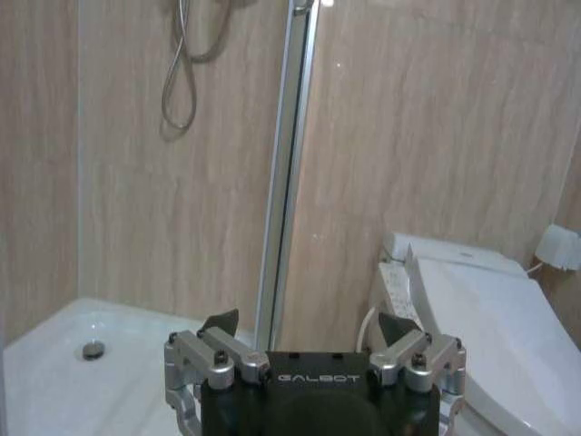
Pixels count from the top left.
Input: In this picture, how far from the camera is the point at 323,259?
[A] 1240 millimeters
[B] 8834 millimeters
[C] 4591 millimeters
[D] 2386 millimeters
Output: A
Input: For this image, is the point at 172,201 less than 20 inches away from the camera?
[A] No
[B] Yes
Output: A
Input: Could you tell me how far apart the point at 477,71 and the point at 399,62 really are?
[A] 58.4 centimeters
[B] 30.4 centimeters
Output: B
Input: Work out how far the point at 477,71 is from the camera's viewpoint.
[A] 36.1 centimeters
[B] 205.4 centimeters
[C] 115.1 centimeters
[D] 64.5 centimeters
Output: C
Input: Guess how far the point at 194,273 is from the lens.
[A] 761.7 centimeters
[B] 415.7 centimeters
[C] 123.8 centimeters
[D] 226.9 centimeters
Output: C
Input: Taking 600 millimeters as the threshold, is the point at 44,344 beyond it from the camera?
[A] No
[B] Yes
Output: B
